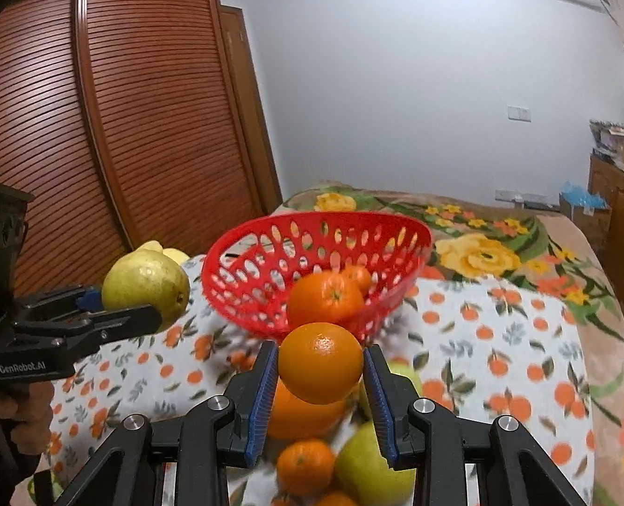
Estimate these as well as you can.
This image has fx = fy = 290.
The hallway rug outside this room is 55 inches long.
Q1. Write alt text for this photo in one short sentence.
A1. A robot gripper works around fruit and a plastic basket on a patterned cloth in a bedroom.

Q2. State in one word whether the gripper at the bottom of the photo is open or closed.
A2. Open

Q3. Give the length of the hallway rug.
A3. 55 inches

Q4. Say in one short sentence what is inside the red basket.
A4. There are orange fruits in the red basket.

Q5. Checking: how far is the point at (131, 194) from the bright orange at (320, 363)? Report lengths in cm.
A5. Around 100.4 centimeters.

